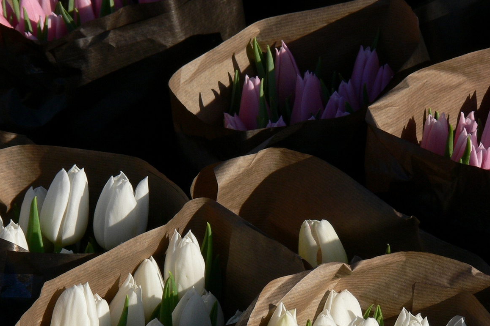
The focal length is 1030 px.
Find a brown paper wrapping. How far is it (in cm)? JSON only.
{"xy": [318, 200], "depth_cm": 76.8}
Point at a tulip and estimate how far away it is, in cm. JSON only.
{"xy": [75, 320], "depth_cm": 66.4}
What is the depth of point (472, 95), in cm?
87.1
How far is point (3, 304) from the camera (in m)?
0.711
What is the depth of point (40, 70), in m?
0.895
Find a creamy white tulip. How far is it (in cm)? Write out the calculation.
Location: (65, 208)
Opposite edges: (58, 245), (75, 164)
Span in the image = √((75 − 58)² + (245 − 164)²) = 83 px
Real span ≈ 6.1 cm
Depth = focal length × real span ÷ span in the image = 1030 × 6.1 ÷ 83 = 75.7 cm
